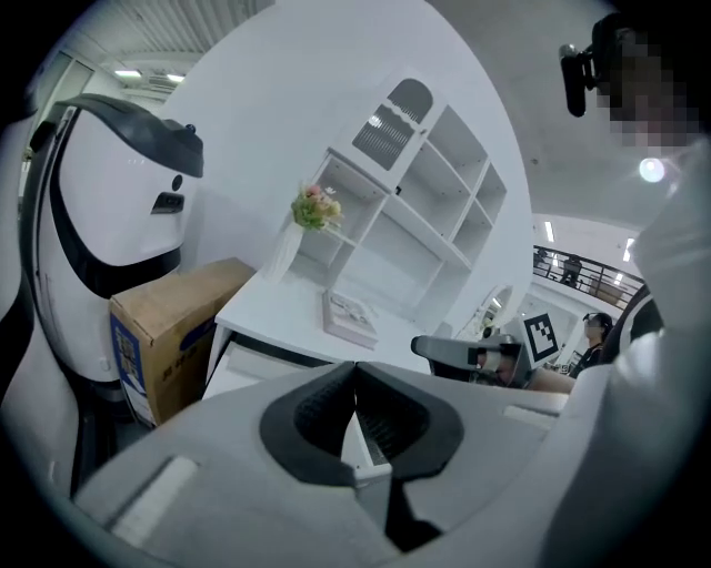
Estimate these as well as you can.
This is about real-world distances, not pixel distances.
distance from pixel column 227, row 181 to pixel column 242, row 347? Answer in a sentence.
distance from pixel column 227, row 181 to pixel column 242, row 347 is roughly 0.833m

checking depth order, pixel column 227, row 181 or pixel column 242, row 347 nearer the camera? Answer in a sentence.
Of pixel column 242, row 347 and pixel column 227, row 181, the one nearer the lens is pixel column 242, row 347.

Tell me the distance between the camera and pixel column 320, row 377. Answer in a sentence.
From the viewpoint of this photo, pixel column 320, row 377 is 0.079m away.

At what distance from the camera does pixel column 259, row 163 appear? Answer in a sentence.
The distance between the lens and pixel column 259, row 163 is 0.680m.

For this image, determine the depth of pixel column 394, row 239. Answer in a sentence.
Measured from the camera, pixel column 394, row 239 is 1.008m away.

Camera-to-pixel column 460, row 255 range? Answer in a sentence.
Judging by eye, pixel column 460, row 255 is 0.867m from the camera.

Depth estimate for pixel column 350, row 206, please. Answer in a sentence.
The depth at pixel column 350, row 206 is 0.855m.

